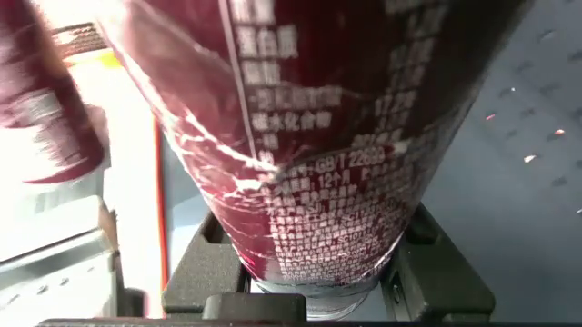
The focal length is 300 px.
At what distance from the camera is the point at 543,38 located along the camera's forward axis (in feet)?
0.71

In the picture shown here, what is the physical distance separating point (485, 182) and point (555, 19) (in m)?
0.13

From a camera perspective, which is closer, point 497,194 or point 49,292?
point 497,194

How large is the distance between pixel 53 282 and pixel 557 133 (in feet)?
1.79

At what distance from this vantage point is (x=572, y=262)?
212 millimetres

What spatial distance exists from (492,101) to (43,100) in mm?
336

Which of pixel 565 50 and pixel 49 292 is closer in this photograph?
pixel 565 50

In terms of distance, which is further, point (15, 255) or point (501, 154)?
point (15, 255)

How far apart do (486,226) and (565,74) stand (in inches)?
4.81

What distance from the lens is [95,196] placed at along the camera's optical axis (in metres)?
0.40

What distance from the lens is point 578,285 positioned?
0.674 ft

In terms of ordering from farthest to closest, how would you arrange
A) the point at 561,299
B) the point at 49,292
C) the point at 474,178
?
the point at 49,292 > the point at 474,178 > the point at 561,299

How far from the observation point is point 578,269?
210 millimetres

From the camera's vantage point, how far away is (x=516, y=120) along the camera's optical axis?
0.25 meters

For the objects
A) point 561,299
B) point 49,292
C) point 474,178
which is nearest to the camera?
point 561,299

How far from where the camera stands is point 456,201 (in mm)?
247

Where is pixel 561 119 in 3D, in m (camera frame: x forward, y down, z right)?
(0.217, -0.031, 0.201)

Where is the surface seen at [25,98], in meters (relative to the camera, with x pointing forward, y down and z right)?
(0.162, -0.035, -0.145)

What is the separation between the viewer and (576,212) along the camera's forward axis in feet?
0.69

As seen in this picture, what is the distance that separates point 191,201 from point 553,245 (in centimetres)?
28.3

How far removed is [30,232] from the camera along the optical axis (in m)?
0.38

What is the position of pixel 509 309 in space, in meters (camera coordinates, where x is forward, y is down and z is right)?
(0.200, 0.101, 0.150)

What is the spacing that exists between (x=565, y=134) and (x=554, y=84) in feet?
0.13
